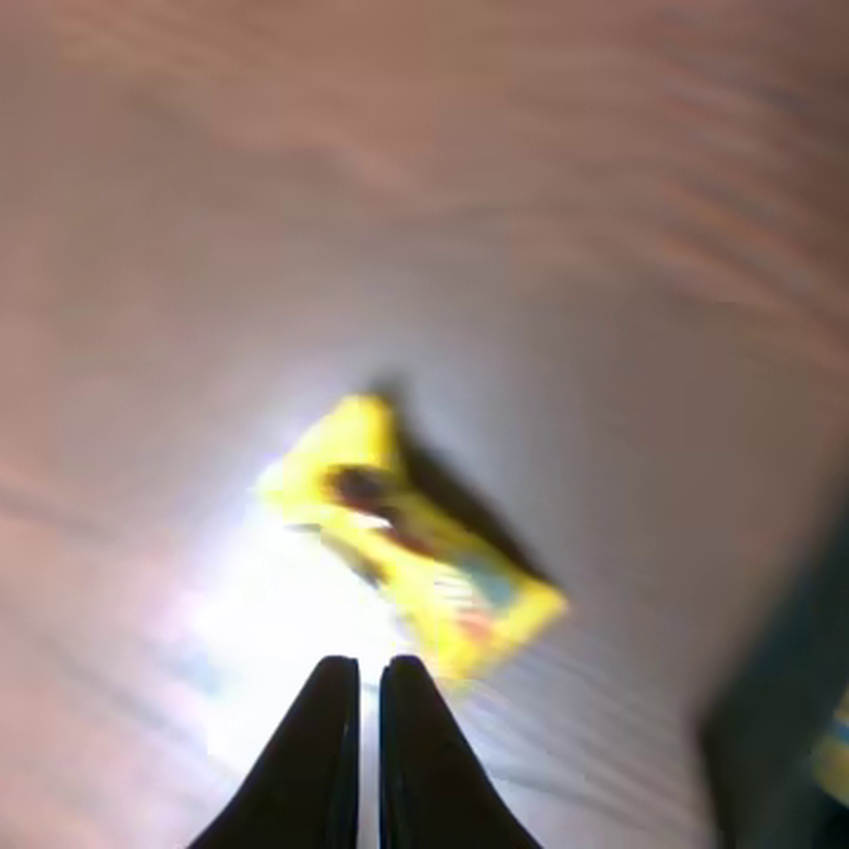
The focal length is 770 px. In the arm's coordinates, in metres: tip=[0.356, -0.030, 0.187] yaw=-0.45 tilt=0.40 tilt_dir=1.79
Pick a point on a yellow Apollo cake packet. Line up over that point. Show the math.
Yellow Apollo cake packet: at (477, 604)
Going straight down, the gripper lands at: (496, 444)
Gap right in the picture ≈ -0.003 m
Gap up in the picture ≈ -0.056 m
Picture right, in the arm's axes = (cos(yaw), sin(yaw)) = (cos(-0.45), sin(-0.45)) = (0.900, -0.435)
Picture up, in the arm's axes = (-sin(yaw), cos(yaw)) = (0.435, 0.900)
Move = gap right × picture right + gap up × picture up = -0.003 × (0.900, -0.435) + (-0.056) × (0.435, 0.900) = (-0.027, -0.049) m
New position = tip + move = (0.356, -0.030) + (-0.027, -0.049) = (0.329, -0.079) m
Length of the move = √((-0.027)² + (-0.049)²) = 0.056 m
Lined up before moving (within 0.02 m)? 0.056 ≥ 0.02, so no
